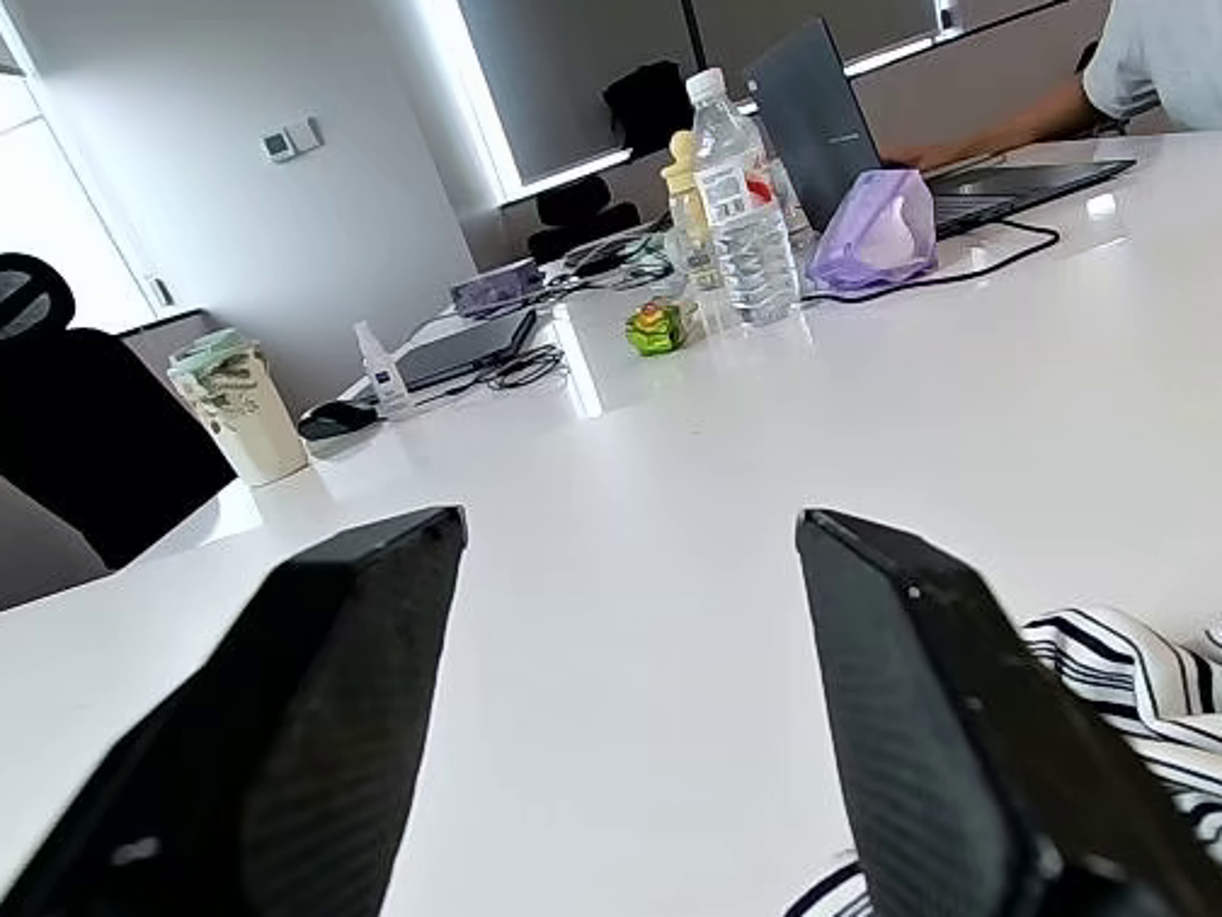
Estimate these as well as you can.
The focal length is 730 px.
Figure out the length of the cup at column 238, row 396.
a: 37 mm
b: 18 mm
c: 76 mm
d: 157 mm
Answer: d
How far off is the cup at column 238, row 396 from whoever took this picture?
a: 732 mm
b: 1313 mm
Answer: a
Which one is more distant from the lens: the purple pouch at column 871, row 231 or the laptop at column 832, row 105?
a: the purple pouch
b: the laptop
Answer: b
